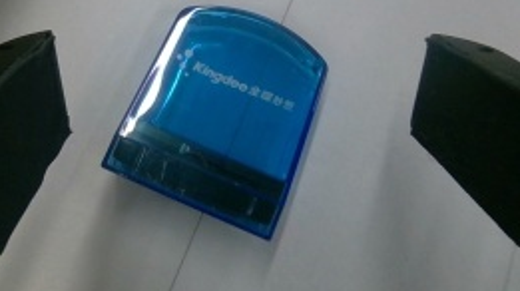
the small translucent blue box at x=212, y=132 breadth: 5 centimetres
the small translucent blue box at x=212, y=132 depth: 12 centimetres
